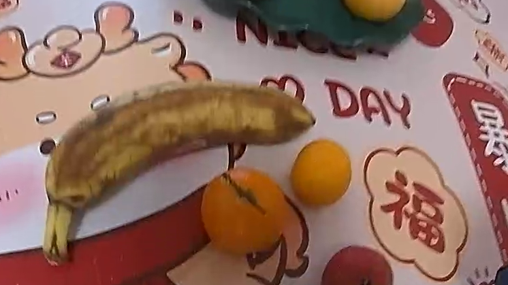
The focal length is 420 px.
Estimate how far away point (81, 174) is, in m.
0.180
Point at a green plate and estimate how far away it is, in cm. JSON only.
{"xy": [281, 7], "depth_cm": 28.9}
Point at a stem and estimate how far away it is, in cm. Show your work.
Location: (242, 192)
Edge pixels: (223, 178), (266, 211)
Size in pixels = sqrt((266 - 223)^2 + (211 - 178)^2) = 54 px
True size: about 2.3 cm
Distance from the camera = focal length * true size / size in pixels = 420 * 2.3 / 54 = 17.9 cm
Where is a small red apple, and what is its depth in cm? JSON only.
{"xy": [356, 282], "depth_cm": 17.8}
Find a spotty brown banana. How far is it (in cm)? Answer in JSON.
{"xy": [169, 139], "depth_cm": 19.6}
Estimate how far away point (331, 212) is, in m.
0.223
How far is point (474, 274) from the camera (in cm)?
22.3
